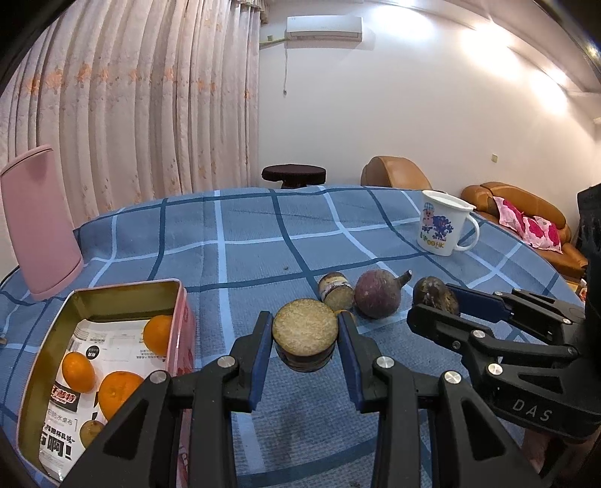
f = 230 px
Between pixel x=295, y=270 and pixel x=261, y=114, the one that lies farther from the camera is pixel x=261, y=114.
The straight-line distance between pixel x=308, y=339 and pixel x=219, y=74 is 210 cm.
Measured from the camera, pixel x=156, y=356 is 16 cm away.
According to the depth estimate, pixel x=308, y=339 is 11 cm from the camera.
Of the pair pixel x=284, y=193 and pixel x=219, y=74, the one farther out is pixel x=219, y=74.
